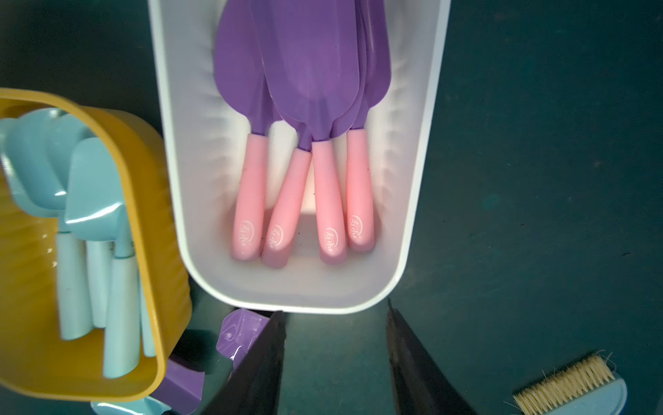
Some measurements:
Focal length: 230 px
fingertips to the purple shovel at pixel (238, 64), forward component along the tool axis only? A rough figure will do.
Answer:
Close to 13 cm.
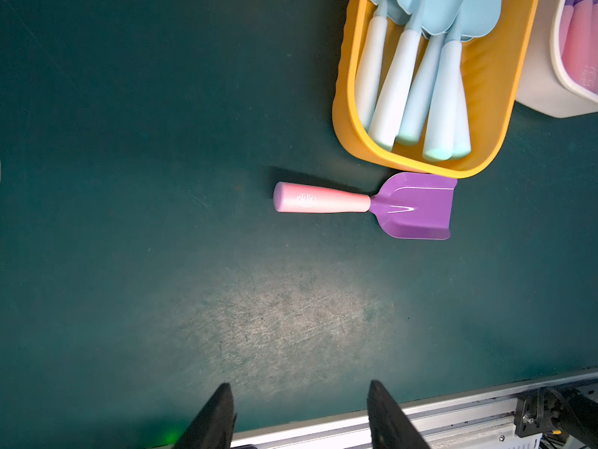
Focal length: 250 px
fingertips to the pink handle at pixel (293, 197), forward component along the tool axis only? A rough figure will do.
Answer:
Close to 16 cm.
